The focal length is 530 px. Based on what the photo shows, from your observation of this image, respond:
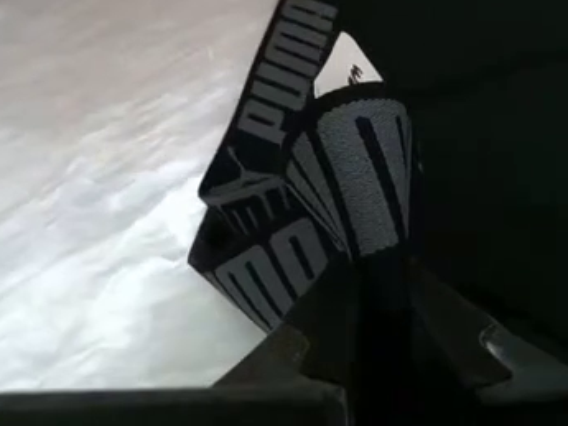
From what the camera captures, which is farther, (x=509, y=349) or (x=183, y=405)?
(x=509, y=349)

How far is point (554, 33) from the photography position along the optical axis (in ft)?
0.886

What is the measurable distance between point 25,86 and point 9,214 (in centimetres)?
6.0

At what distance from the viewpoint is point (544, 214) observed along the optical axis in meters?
0.250

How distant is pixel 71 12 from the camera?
25.8 cm

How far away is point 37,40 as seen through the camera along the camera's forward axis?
0.835ft

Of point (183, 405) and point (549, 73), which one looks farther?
point (549, 73)

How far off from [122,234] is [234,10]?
4.80 inches

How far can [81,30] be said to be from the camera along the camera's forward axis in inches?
10.12

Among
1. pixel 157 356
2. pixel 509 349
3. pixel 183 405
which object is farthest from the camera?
pixel 157 356

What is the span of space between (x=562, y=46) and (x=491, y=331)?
0.836 feet

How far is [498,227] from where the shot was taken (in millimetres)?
248

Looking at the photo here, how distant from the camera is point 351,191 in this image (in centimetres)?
9.4

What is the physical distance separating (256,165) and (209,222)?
3.4 cm

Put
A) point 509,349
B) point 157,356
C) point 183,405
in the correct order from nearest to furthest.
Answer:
point 183,405
point 509,349
point 157,356

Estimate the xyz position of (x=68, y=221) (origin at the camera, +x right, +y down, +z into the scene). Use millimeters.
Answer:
(-96, 3, 245)

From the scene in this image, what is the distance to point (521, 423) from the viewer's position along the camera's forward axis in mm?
45

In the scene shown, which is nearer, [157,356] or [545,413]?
[545,413]

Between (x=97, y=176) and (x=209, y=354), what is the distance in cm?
9.5

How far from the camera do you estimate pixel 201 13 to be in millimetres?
263

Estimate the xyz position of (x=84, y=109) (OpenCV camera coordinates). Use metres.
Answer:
(-0.092, -0.048, 0.252)

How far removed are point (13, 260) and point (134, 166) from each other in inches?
2.55

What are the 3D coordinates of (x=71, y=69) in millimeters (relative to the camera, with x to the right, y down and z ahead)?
(-99, -67, 254)
